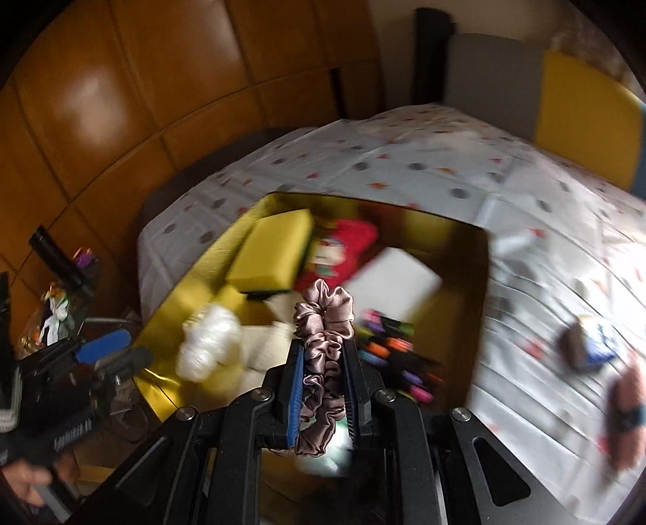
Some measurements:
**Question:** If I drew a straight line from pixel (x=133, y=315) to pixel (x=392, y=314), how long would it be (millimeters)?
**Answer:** Roughly 843 millimeters.

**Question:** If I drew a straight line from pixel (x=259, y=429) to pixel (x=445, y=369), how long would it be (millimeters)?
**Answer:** Roughly 164 millimeters.

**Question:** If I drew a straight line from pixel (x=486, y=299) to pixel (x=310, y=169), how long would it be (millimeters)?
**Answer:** Roughly 385 millimeters.

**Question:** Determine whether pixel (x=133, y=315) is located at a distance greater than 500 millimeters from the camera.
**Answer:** Yes.

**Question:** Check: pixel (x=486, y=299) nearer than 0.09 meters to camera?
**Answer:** No.

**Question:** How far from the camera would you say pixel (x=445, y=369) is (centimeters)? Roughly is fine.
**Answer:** Roughly 17 centimeters.

